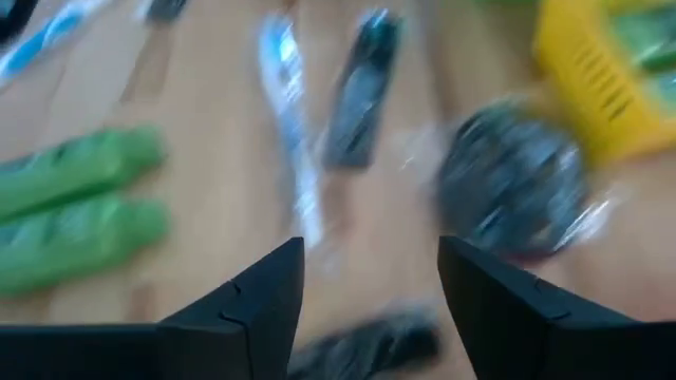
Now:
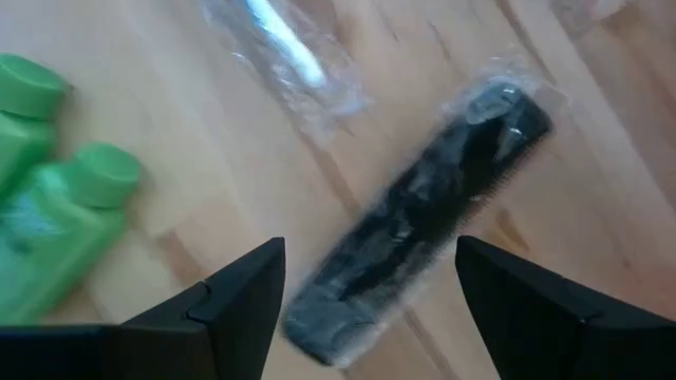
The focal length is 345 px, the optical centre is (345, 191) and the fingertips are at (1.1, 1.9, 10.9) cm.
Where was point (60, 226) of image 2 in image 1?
[88, 238]
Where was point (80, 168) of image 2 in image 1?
[131, 209]
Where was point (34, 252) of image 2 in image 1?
[50, 245]
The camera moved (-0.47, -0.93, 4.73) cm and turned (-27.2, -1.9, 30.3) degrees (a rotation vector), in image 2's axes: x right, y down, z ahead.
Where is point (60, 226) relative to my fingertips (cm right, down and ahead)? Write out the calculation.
In image 1: (88, 238)
Lens distortion: small
Corrected for the turn = (88, 238) rotated by (27.2, 1.9, -30.3) degrees = (128, 196)
Parallax in x = 128 − 60 = 68 px
Pixels from centre = 128 − 345 = -217 px
Depth = (focal length × move right − pixels from centre × move ahead) / parallax = (345 × (-0.47) − (-217) × 4.73) / 68 = (-162.15 − (-1026.41)) / 68 = 864.26 / 68 = 12.7 cm
Right of the camera = (x − centre x) × depth / focal length = (60 − 345) × 12.7 / 345 = -10.5 cm
Down from the camera = (y − centre y) × depth / focal length = (226 − 191) × 12.7 / 345 = 1.3 cm
Offset = (right, down, depth) − fingertips = (-10.5, 1.3, 12.7) − (1.1, 1.9, 10.9) = (-11.6, -0.6, 1.8) cm
Between the fingers? no
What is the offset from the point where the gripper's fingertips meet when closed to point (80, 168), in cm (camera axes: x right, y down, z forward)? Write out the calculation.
In image 1: (131, 209)
Lens distortion: small
Corrected for the turn = (131, 209) rotated by (27.2, 1.9, -30.3) degrees = (139, 154)
Parallax in x = 139 − 80 = 59 px
Pixels from centre = 139 − 345 = -206 px
Depth = (focal length × move right − pixels from centre × move ahead) / parallax = (345 × (-0.47) − (-206) × 4.73) / 59 = (-162.15 − (-974.38)) / 59 = 812.23 / 59 = 13.8 cm
Right of the camera = (x − centre x) × depth / focal length = (80 − 345) × 13.8 / 345 = -10.6 cm
Down from the camera = (y − centre y) × depth / focal length = (168 − 191) × 13.8 / 345 = -0.9 cm
Offset = (right, down, depth) − fingertips = (-10.6, -0.9, 13.8) − (1.1, 1.9, 10.9) = (-11.7, -2.8, 2.9) cm
Between the fingers? no
